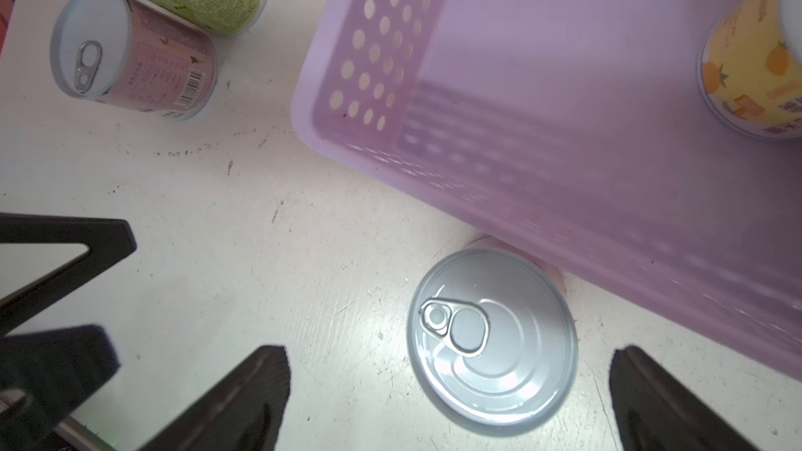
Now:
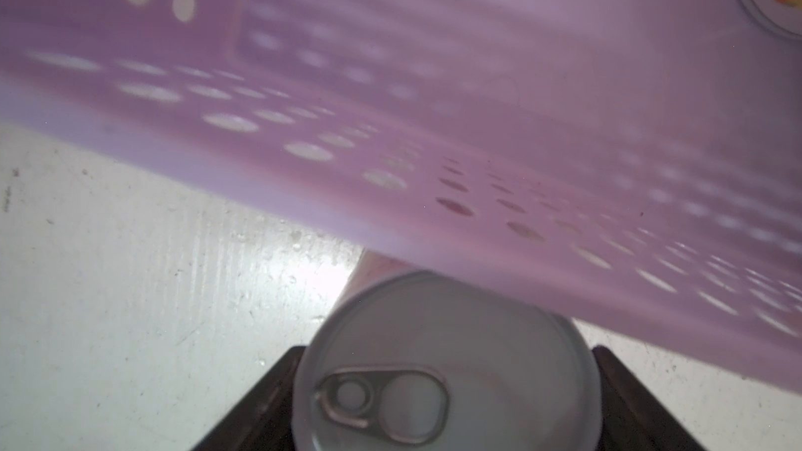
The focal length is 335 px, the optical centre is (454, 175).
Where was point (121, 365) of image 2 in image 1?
[303, 323]
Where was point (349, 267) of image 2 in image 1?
hidden
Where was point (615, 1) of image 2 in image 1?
[620, 116]
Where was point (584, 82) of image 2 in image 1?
[600, 165]
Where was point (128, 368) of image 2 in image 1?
[306, 325]
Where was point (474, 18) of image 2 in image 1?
[528, 127]
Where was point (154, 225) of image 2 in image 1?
[338, 237]
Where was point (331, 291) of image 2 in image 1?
hidden
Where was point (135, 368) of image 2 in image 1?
[310, 326]
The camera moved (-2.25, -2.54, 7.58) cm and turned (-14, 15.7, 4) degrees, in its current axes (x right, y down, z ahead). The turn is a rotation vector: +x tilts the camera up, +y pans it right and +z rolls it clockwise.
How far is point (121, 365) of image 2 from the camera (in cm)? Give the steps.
In image 1: (303, 323)
Lens distortion: small, but non-square pixels can throw off triangulation
Estimated depth: about 14.5 cm
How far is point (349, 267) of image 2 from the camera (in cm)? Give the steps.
In image 1: hidden, so can't triangulate
Estimated depth: about 14.1 cm
